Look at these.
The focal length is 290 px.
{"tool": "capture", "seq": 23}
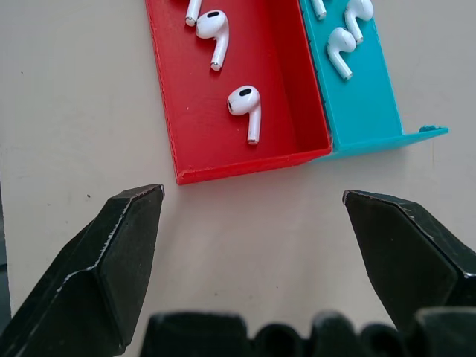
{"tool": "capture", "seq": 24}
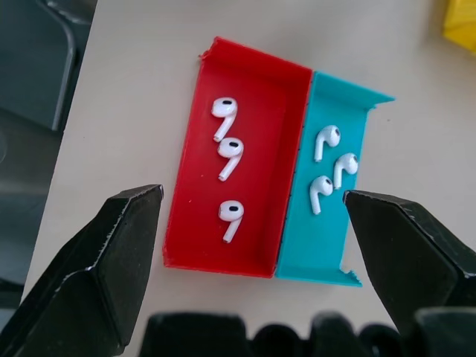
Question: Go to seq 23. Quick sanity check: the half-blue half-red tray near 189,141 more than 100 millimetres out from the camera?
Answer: Yes

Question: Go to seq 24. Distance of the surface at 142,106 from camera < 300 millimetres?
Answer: Yes

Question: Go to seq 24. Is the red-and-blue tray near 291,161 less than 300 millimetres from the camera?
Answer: Yes

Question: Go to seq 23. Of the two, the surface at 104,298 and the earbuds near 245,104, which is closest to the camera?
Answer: The surface at 104,298

